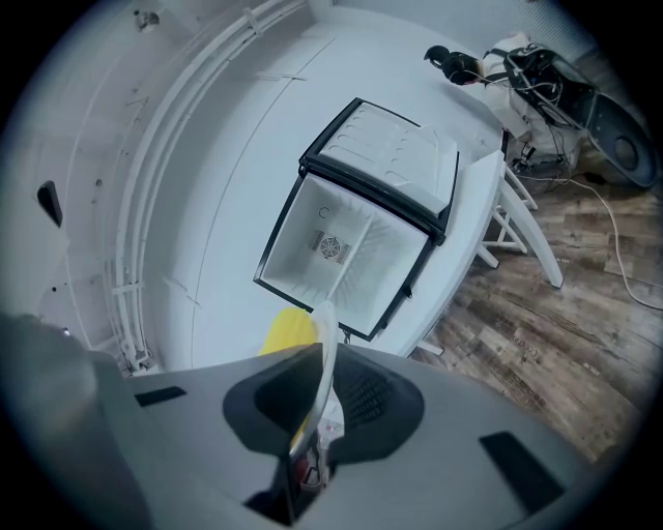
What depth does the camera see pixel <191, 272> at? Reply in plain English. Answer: It's roughly 129 cm from the lens.
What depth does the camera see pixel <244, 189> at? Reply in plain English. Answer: It's roughly 111 cm from the lens.
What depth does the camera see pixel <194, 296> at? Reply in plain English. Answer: It's roughly 133 cm from the lens.
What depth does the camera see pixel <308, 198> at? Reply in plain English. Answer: It's roughly 51 cm from the lens.
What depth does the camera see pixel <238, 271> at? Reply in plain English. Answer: It's roughly 123 cm from the lens.
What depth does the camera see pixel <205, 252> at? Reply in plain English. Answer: It's roughly 124 cm from the lens.
